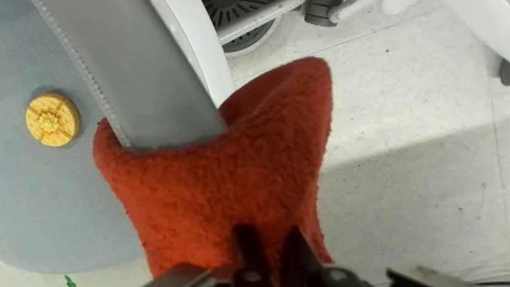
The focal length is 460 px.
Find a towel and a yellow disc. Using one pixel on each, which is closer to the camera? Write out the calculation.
Towel: at (211, 191), depth: about 14.7 cm
Yellow disc: at (52, 119), depth: about 63.6 cm
Compare the depths: 14.7 < 63.6
Closer to the camera: towel
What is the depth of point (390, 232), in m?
1.122
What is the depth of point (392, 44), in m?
0.937
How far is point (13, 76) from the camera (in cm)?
63.8
